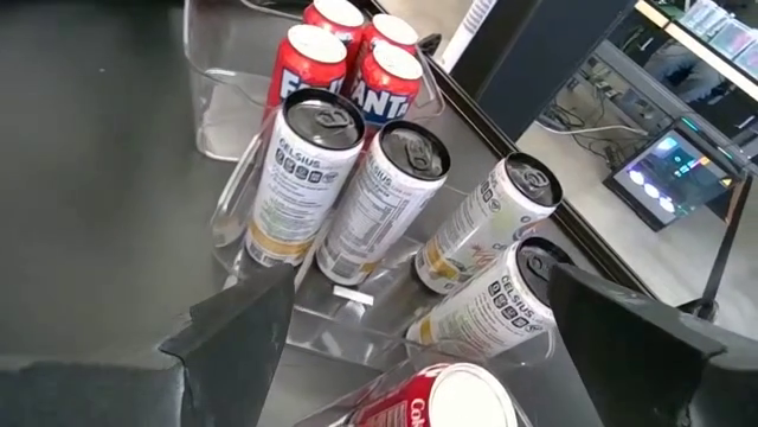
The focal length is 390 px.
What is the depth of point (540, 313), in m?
0.230
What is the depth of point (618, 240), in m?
2.321
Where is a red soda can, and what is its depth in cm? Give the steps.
Location: (385, 88)
Endpoints: (355, 79), (409, 106)
Apparent size = √((409 - 355)² + (106 - 79)²) = 60 px
Actual size ≈ 6.2 cm
Distance from the camera = focal length × actual size / apparent size = 390 × 6.2 / 60 = 40.3 cm
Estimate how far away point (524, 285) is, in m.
0.231
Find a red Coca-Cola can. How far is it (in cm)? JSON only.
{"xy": [451, 396], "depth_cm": 21.1}
